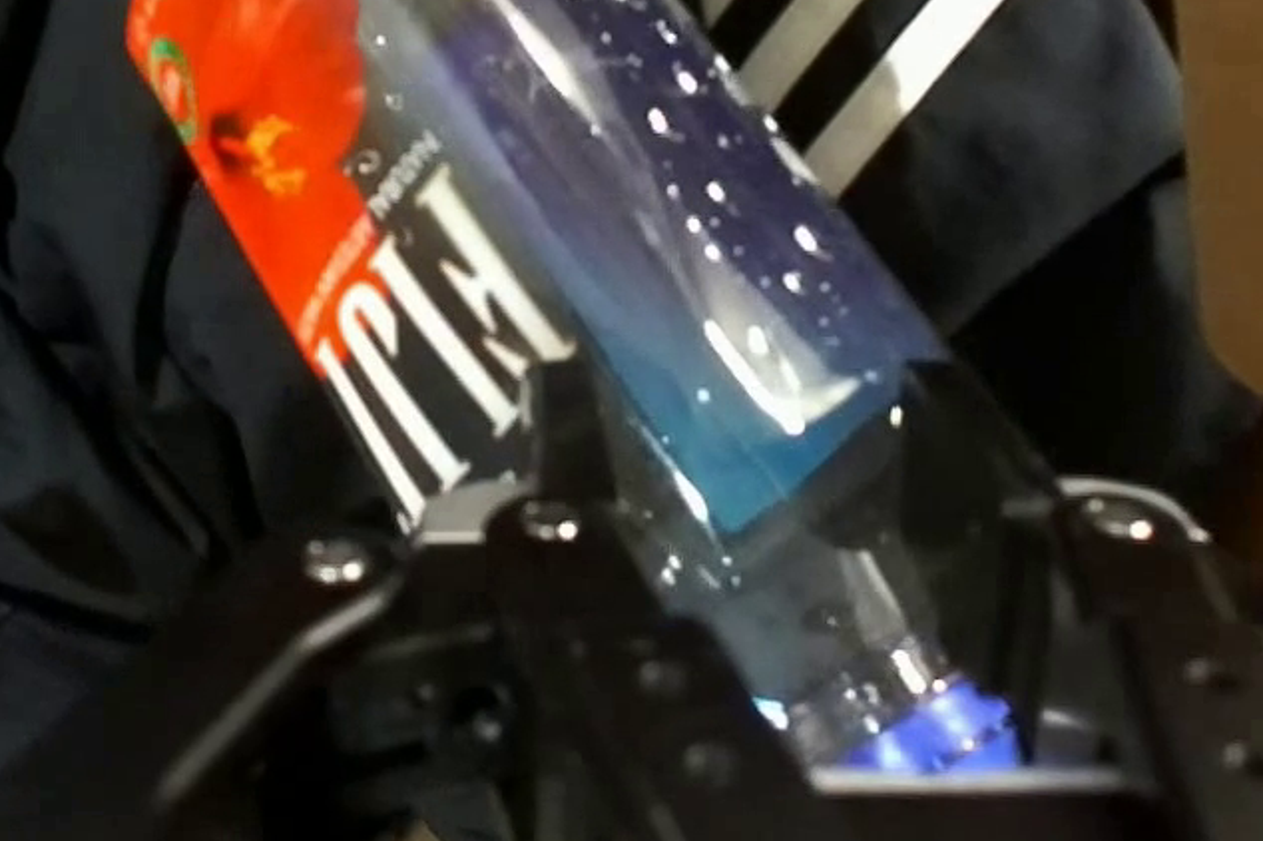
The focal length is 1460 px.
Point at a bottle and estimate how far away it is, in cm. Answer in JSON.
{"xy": [508, 184], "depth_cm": 18.3}
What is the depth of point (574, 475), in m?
0.140
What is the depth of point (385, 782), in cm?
11.9
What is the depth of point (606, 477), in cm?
14.1
